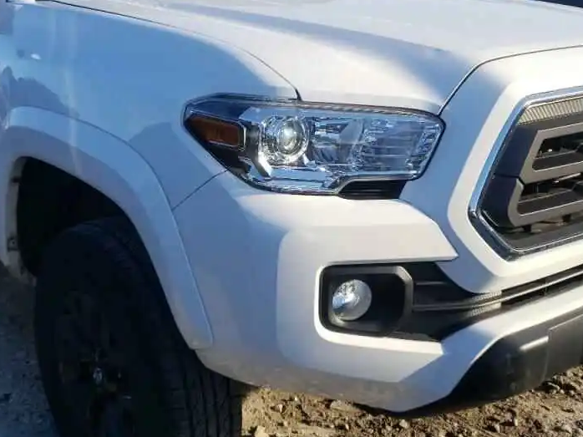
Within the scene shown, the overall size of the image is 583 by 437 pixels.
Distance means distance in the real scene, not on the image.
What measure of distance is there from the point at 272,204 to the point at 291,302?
0.74ft

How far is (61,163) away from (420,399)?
120 cm

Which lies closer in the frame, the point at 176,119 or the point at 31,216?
the point at 176,119

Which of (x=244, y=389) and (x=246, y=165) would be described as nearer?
(x=246, y=165)

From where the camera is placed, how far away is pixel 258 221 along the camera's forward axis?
2061mm

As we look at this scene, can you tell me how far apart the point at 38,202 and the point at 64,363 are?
23.6 inches

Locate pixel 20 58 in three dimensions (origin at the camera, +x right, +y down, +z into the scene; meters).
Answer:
(-0.86, -0.51, 2.86)

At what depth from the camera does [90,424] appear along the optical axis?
2744 millimetres

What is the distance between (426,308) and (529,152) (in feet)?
1.46

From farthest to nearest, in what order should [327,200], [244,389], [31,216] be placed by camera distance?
[31,216] > [244,389] > [327,200]

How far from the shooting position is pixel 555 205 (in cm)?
232

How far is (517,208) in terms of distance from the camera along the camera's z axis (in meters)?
2.22

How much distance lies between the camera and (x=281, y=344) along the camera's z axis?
2.11 m

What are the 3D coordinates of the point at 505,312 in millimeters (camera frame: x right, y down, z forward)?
(518, 228, 2259)

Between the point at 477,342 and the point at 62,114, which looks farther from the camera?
the point at 62,114

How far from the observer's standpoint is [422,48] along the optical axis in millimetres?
2345

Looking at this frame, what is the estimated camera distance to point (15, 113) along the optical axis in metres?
2.84

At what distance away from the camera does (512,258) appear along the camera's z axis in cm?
222

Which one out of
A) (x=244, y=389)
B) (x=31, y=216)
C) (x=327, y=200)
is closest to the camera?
(x=327, y=200)

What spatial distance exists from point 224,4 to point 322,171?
3.37 ft

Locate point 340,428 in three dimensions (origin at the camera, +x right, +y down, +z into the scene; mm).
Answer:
(170, 735, 3263)

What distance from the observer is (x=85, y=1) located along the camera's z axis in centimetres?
297

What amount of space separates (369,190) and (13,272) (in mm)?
1541
